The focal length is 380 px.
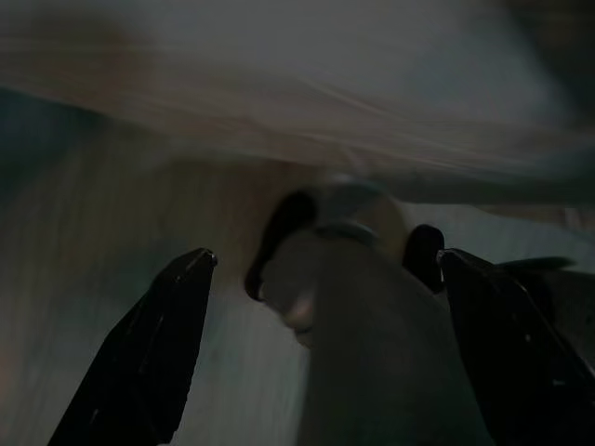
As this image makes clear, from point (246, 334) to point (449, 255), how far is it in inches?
20.99

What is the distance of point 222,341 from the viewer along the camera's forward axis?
59.5cm

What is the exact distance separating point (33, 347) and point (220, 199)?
0.363 m

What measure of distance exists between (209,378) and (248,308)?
131 millimetres

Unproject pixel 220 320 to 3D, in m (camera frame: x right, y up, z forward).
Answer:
(-0.124, -0.152, 0.588)

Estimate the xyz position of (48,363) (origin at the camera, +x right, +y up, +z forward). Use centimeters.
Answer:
(-38.7, -21.8, 57.9)

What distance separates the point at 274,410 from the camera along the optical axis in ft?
2.092

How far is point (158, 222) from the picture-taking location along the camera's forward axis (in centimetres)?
56.9

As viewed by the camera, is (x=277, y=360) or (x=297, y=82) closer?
(x=297, y=82)

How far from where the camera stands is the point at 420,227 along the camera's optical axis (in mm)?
603

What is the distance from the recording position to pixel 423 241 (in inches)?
23.79

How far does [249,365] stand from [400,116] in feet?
1.788

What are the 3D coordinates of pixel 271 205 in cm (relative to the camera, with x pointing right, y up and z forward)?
(-4.3, 2.5, 57.1)

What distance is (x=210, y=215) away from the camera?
570 millimetres

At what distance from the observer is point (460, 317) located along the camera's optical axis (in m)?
0.098

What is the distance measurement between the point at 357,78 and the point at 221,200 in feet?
1.476

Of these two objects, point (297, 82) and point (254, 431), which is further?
point (254, 431)

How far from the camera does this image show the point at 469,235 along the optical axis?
0.620 m

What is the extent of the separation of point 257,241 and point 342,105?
17.35 inches

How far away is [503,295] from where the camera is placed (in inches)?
3.23
